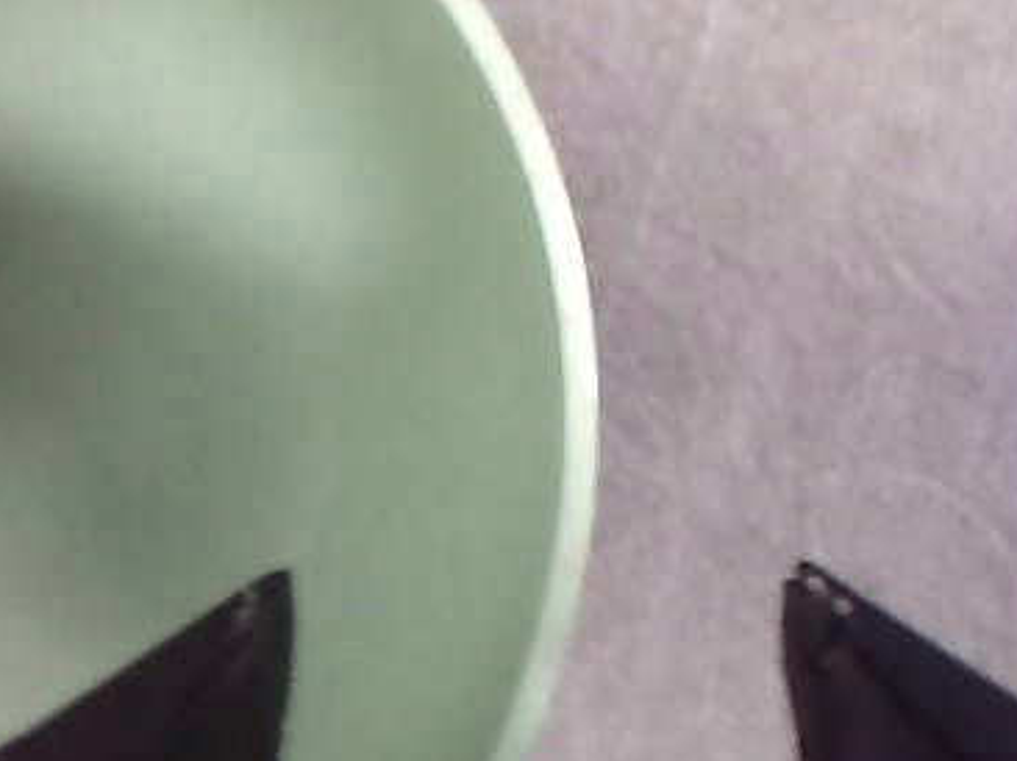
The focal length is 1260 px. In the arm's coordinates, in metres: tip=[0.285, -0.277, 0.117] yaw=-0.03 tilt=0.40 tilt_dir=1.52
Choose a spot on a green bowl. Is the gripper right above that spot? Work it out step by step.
Green bowl: at (109, 256)
Where the gripper would land: (538, 589)
Error right in the picture ≈ -0.073 m
Error up in the picture ≈ 0.048 m
Picture right, in the arm's axes = (cos(yaw), sin(yaw)) = (cos(-0.03), sin(-0.03)) = (1.000, -0.030)
Picture up, in the arm's axes = (-sin(yaw), cos(yaw)) = (0.030, 1.000)
Move = error right × picture right + error up × picture up = -0.073 × (1.000, -0.030) + 0.048 × (0.030, 1.000) = (-0.072, 0.050) m
New position = tip + move = (0.285, -0.277) + (-0.072, 0.050) = (0.213, -0.227) m
Distance to move = √((-0.072)² + 0.050²) = 0.088 m
Lined up (within 0.02 m)? 0.088 ≥ 0.02, so no
